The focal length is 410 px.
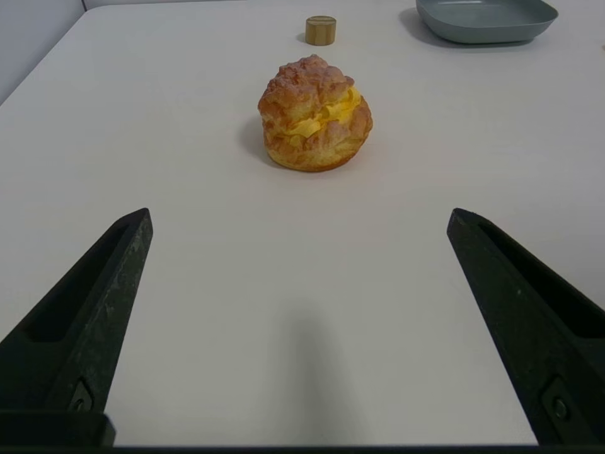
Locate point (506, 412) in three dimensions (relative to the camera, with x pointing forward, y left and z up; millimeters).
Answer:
(171, -82, -75)

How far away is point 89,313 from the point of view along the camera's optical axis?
7.7cm

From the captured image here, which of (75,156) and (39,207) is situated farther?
(75,156)

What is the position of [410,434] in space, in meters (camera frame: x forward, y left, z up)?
(0.163, -0.042, -0.081)

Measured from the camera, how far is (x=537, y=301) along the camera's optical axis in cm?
8.9

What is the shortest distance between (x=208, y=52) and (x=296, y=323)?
336 millimetres

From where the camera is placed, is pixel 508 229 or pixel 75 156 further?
pixel 75 156

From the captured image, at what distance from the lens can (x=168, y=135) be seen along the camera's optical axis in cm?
30.8

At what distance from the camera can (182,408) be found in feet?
0.540

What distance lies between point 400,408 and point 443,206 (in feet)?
0.433

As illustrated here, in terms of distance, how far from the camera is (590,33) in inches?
18.14

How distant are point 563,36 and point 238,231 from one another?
1.406 feet

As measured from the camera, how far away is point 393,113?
33.6 cm

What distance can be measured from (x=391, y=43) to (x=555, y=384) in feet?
1.388

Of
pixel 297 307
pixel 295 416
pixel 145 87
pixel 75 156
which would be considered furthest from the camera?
pixel 145 87

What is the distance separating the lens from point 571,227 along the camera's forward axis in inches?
9.76

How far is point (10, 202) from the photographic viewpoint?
25.1 cm
